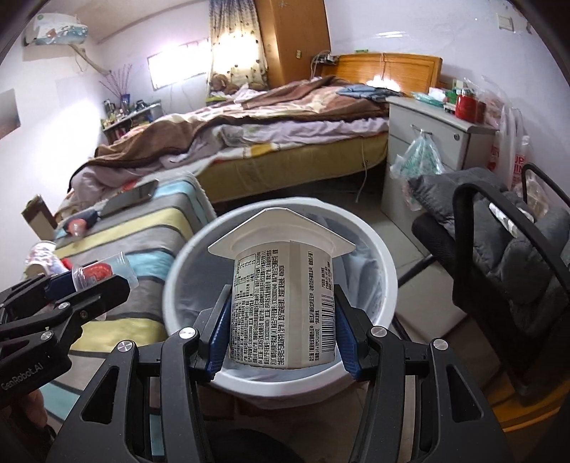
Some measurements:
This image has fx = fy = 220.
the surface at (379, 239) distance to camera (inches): 8.8
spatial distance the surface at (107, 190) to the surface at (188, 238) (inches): 31.0
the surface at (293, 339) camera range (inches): 3.0
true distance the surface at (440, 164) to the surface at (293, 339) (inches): 29.0
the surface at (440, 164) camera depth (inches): 21.0
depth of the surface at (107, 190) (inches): 29.9
